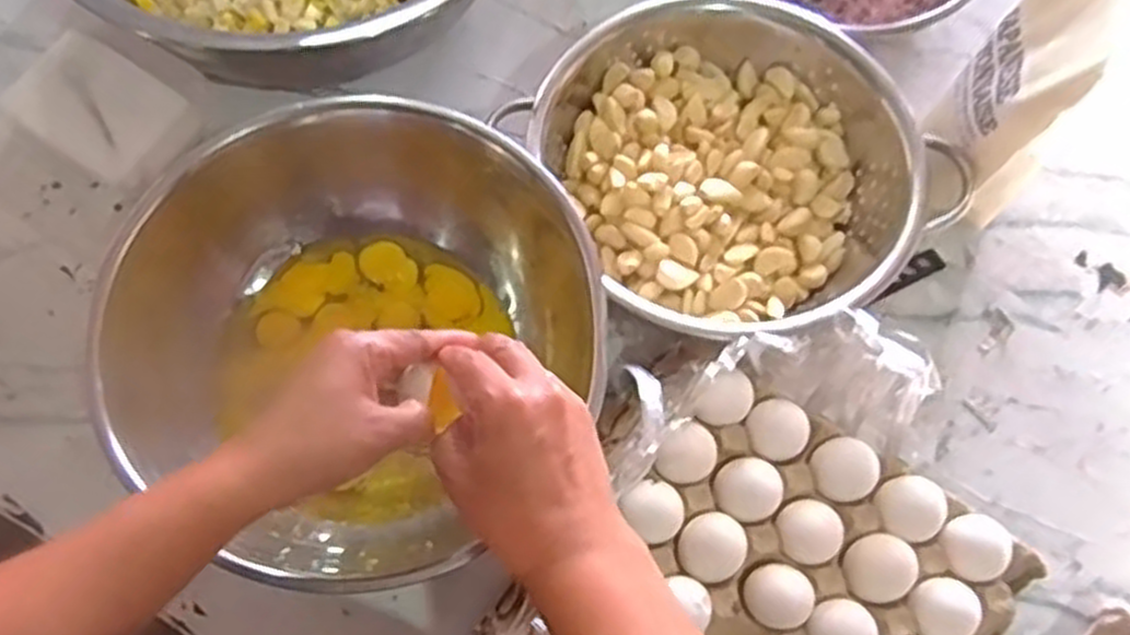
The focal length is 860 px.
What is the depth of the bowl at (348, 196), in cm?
58.8
